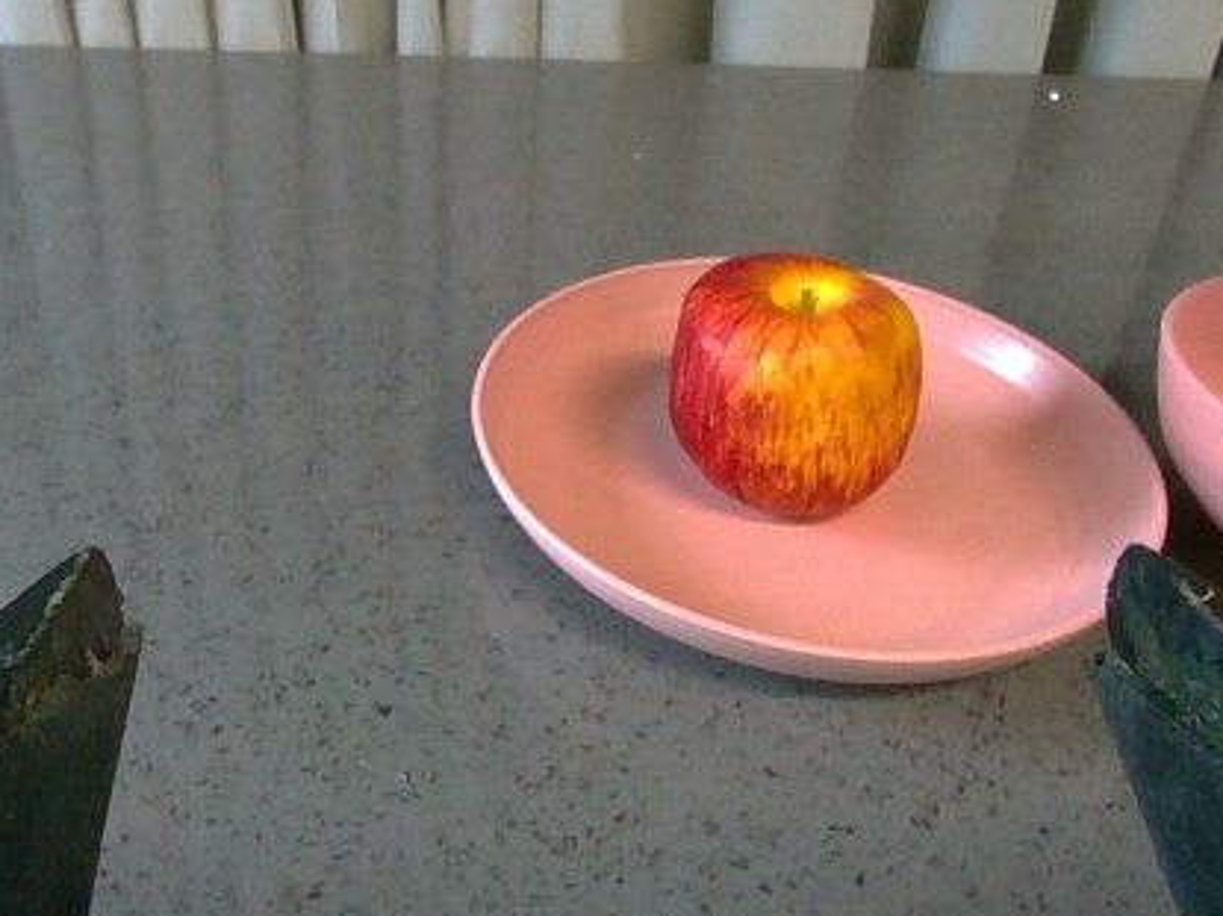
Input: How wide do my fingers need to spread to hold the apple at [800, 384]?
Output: About 6.7 cm, judging by the image.
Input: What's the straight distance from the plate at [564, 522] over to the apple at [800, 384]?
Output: About 7.4 cm apart.
